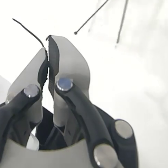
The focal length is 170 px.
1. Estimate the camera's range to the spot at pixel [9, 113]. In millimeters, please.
About 72mm.
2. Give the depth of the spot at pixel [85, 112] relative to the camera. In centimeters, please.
About 7.9cm.
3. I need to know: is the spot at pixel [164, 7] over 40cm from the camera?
Nope.
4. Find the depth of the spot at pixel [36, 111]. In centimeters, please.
About 8.8cm.
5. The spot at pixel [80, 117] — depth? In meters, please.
About 0.078m.
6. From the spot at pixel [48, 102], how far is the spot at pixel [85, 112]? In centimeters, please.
About 30.5cm.
